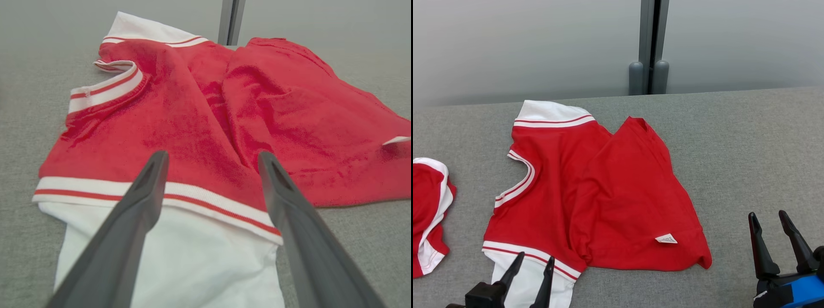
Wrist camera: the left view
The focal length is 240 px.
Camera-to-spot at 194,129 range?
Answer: Estimated at 186 millimetres.
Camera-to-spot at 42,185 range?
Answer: Estimated at 159 millimetres.
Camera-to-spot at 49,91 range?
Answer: Estimated at 244 millimetres.
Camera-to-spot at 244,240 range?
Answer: Estimated at 142 millimetres.
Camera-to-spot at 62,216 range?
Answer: Estimated at 151 millimetres.
